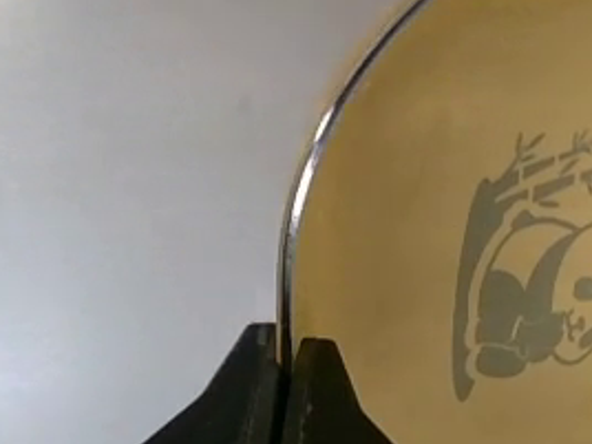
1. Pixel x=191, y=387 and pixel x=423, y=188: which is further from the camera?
pixel x=191, y=387
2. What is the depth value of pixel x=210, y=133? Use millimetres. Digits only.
301
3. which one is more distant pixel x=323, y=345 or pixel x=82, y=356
pixel x=82, y=356
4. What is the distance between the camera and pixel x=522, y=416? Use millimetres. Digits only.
192
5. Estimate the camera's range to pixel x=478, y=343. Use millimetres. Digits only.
184
